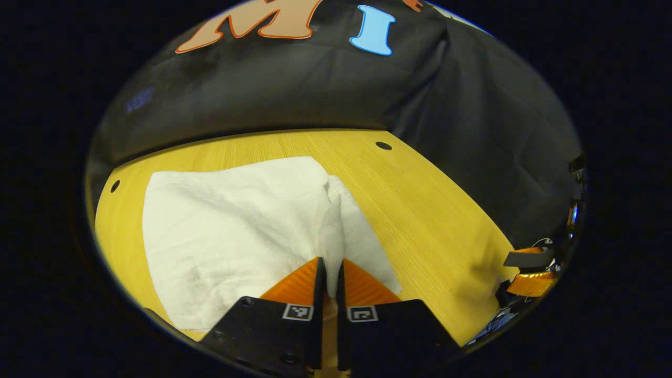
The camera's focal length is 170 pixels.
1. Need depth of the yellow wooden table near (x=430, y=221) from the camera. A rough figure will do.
282 millimeters
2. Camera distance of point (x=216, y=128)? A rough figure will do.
321 millimeters
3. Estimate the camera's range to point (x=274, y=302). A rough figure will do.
71 millimeters
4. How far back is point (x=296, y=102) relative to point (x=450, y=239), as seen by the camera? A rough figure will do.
120 millimeters
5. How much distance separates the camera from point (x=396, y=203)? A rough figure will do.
299 millimeters
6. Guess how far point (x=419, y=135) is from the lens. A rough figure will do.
693 millimeters
